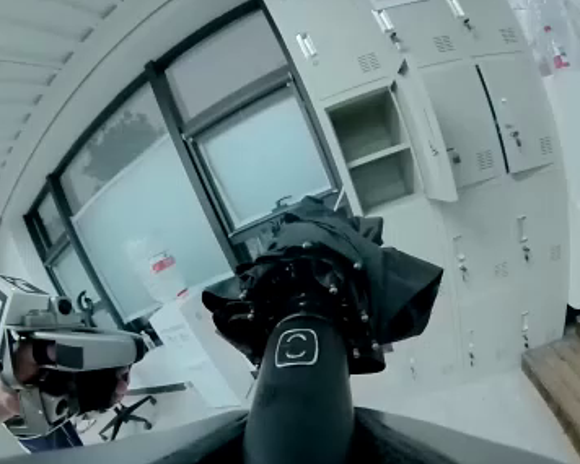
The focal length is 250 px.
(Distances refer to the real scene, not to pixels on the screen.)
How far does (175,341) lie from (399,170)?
1.680 m

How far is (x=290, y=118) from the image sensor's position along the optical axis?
5.380 ft

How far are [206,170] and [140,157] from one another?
660 millimetres

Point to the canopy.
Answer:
(331, 279)

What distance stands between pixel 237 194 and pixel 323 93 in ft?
3.655

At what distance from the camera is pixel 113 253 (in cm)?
223.8

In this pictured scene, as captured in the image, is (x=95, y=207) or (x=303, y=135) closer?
(x=303, y=135)

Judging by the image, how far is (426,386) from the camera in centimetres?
95.2

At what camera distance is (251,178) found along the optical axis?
178.6cm

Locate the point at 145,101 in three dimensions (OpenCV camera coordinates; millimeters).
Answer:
(-1177, -1122, 1876)

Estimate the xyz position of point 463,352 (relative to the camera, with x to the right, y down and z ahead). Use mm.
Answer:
(808, 521, 879)

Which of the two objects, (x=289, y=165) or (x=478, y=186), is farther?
(x=289, y=165)

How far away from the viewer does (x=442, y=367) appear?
91.7 centimetres

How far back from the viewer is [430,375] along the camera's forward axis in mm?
937

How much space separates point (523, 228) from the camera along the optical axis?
0.746m

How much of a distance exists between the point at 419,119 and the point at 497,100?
1.267 feet

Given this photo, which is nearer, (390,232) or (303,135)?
(390,232)

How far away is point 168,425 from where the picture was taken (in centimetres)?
147.7
